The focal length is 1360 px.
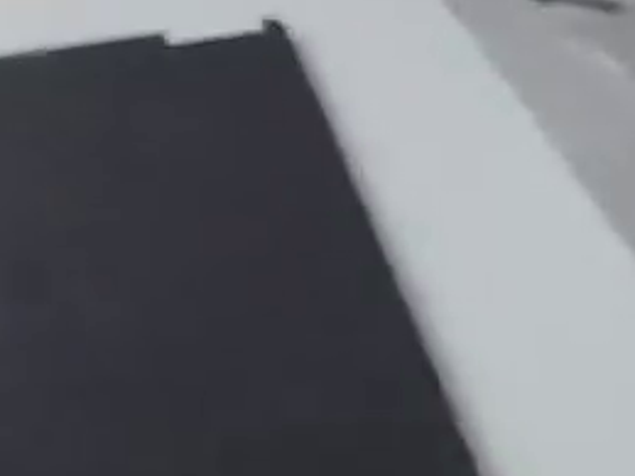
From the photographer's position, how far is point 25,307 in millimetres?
633

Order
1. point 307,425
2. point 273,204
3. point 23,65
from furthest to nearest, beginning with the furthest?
point 23,65
point 273,204
point 307,425

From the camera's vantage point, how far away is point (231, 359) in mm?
593

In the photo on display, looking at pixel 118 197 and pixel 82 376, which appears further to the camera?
pixel 118 197

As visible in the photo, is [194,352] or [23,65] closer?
[194,352]

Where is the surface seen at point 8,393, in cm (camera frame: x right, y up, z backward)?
(-13.4, -6.8, -57.7)

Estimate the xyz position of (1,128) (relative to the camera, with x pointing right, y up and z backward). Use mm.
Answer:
(-188, 65, -790)

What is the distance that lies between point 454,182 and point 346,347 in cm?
16.1

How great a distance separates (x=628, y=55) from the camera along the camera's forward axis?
2.54 m

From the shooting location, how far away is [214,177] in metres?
0.73

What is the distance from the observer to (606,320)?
0.61m

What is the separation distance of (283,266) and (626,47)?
6.728 feet

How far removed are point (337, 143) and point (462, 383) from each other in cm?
22.1

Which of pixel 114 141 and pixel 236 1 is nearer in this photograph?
pixel 114 141

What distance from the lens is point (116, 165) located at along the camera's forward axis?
2.444 feet

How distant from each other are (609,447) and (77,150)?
0.36 m

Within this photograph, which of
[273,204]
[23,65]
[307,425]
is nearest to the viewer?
[307,425]

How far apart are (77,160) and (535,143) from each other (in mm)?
259

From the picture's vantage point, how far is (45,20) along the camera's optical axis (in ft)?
3.06

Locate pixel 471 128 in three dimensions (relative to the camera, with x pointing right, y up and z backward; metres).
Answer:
(0.089, 0.063, -0.776)

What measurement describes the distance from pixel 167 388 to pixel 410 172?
0.722 feet

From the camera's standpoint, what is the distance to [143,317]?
0.62 metres

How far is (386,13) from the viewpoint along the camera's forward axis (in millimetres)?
924
